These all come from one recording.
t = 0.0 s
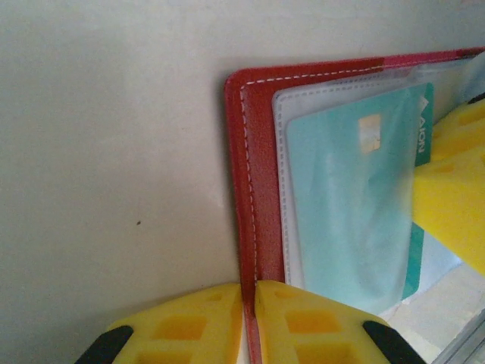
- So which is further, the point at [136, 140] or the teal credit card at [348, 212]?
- I'd go with the teal credit card at [348, 212].
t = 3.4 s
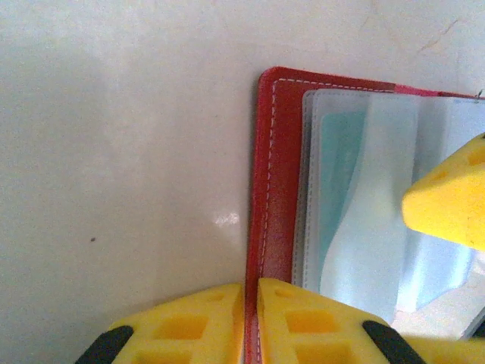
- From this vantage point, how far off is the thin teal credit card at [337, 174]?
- Close to 9.4 centimeters.
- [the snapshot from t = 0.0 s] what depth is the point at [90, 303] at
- Its depth is about 6.6 centimeters.
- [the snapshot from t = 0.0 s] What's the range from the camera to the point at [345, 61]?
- Roughly 8.5 centimeters.
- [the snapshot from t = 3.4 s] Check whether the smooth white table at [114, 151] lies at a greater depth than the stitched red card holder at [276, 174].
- No
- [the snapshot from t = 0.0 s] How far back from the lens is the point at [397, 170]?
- Its depth is about 10.7 centimeters.
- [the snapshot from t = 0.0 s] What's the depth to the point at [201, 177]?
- I'd say 7.3 centimeters.
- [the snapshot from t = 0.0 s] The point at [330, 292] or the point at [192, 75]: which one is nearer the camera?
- Pretty sure it's the point at [192, 75].
